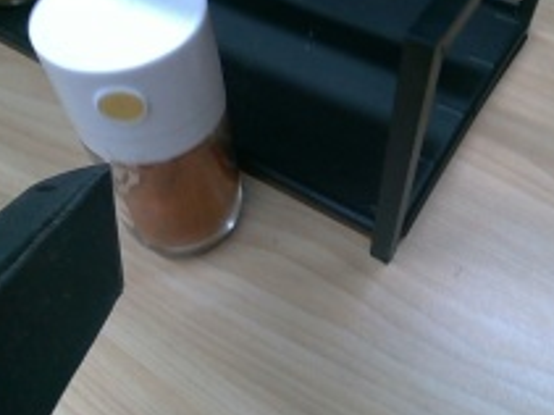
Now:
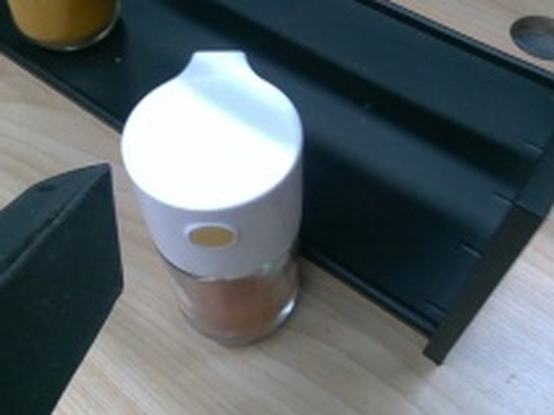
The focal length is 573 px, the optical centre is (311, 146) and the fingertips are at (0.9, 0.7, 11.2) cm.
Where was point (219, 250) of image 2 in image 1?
[132, 125]
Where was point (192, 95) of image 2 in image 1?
out of view
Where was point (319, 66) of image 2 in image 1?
[263, 3]
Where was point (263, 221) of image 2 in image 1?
[173, 90]
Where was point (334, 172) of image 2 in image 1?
[279, 95]
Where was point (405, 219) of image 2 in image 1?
[348, 131]
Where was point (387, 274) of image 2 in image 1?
[329, 180]
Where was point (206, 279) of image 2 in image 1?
[128, 164]
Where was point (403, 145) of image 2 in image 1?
[346, 67]
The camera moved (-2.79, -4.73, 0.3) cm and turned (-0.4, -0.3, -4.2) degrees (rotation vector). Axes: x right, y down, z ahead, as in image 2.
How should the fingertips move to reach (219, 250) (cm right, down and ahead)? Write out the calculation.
Match in image 1: (132, 125)
Lens distortion: small
Corrected for the turn = (132, 125) rotated by (0.4, 0.3, 4.2) degrees = (137, 108)
Parallax in y = 108 - 250 = -142 px
Pixels from centre = 108 - 146 = -38 px
Depth = (focal length × move down - pixels from centre × move ahead) / parallax = (573 × (-4.73) - (-38) × 0.3) / (-142) = (-2710.29 - (-11.4)) / (-142) = -2698.89 / (-142) = 19.0 cm
Right of the camera = (x - centre x) × depth / focal length = (219 - 311) × 19.0 / 573 = -3.1 cm
Down from the camera = (y - centre y) × depth / focal length = (250 - 146) × 19.0 / 573 = 3.4 cm
From the fingertips = (right, down, depth) - fingertips = (-3.1, 3.4, 19.0) - (0.9, 0.7, 11.2) = (-4.0, 2.7, 7.8) cm
Between the fingers? no
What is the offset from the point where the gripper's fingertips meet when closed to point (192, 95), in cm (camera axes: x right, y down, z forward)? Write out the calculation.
Match in image 1: out of view, so can't triangulate
Depth ≈ 19.8 cm
Right of the camera = (x - centre x) × depth / focal length = (192 - 311) × 19.8 / 573 = -4.1 cm
Down from the camera = (y - centre y) × depth / focal length = (95 - 146) × 19.8 / 573 = -1.8 cm
From the fingertips = (right, down, depth) - fingertips = (-4.1, -1.8, 19.8) - (0.9, 0.7, 11.2) = (-5.0, -2.5, 8.6) cm
Between the fingers? no
